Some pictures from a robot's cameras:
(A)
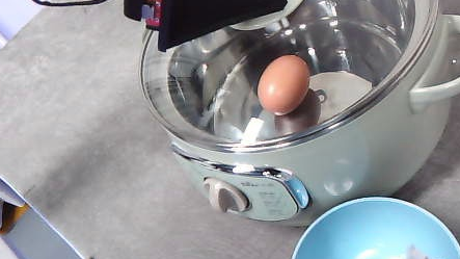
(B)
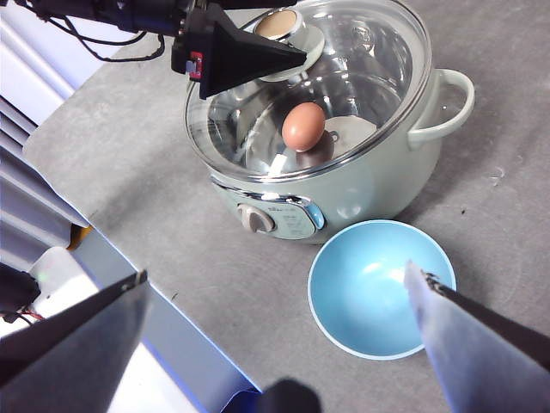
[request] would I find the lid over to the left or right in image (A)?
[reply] Right
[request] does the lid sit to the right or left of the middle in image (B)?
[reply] Right
